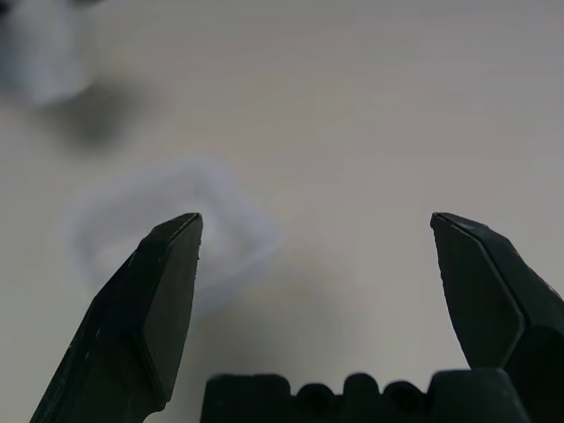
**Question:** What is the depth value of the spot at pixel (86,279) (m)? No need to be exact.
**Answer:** The spot at pixel (86,279) lies at roughly 0.25 m from the camera.

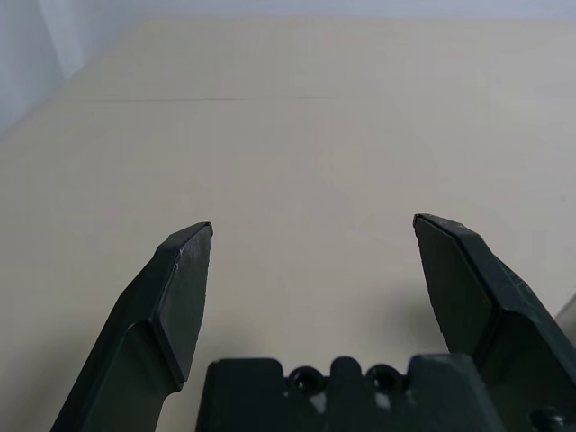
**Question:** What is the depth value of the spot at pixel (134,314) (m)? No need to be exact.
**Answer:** The spot at pixel (134,314) lies at roughly 0.08 m from the camera.

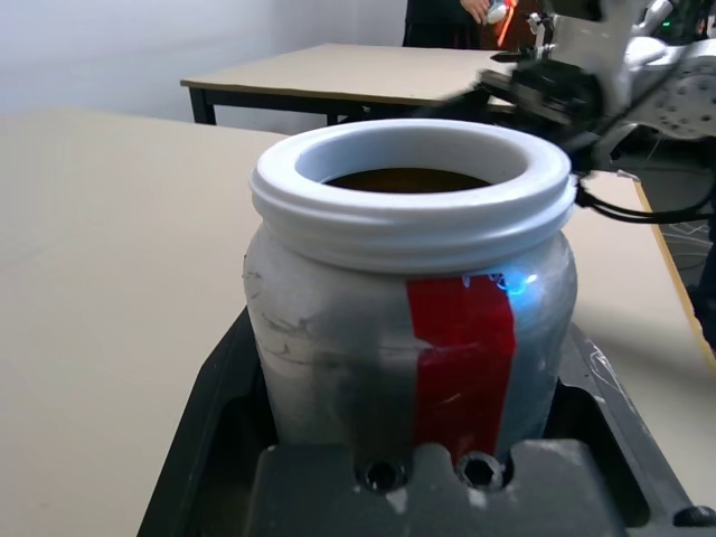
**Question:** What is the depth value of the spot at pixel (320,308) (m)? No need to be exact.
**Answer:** The spot at pixel (320,308) lies at roughly 0.07 m from the camera.

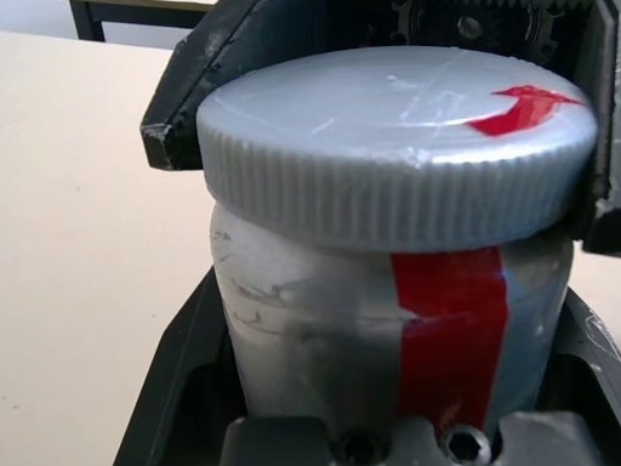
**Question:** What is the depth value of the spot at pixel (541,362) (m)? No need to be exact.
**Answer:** The spot at pixel (541,362) lies at roughly 0.07 m from the camera.

